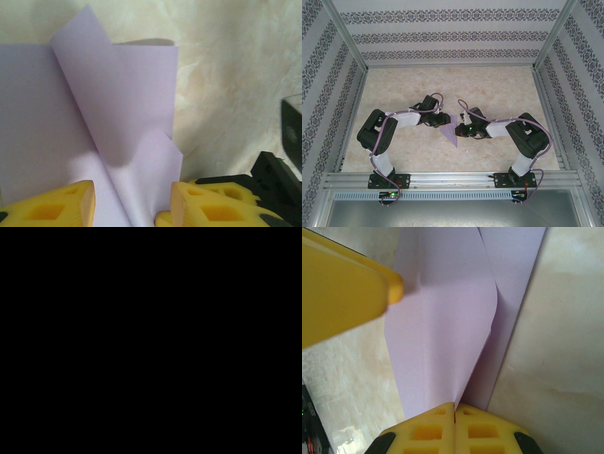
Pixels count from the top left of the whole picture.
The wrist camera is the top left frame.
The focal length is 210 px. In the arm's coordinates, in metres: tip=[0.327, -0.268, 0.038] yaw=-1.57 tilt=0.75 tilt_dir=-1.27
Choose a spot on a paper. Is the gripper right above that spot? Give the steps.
Paper: pixel (124, 112)
Spot straight below the gripper: (104, 172)
Gap right in the picture ~ 0.012 m
Gap up in the picture ~ 0.030 m
Picture right, in the arm's axes = (cos(yaw), sin(yaw)) = (cos(-1.57), sin(-1.57)) = (0.001, -1.000)
Picture up, in the arm's axes = (-sin(yaw), cos(yaw)) = (1.000, 0.001)
Move = gap right * picture right + gap up * picture up = 0.012 * (0.001, -1.000) + 0.030 * (1.000, 0.001) = (0.030, -0.012) m
New position = tip + move = (0.327, -0.268) + (0.030, -0.012) = (0.357, -0.280) m
Length of the move = sqrt(0.030**2 + (-0.012)**2) = 0.032 m
Lined up (within 0.02 m)? 0.032 >= 0.02, so no
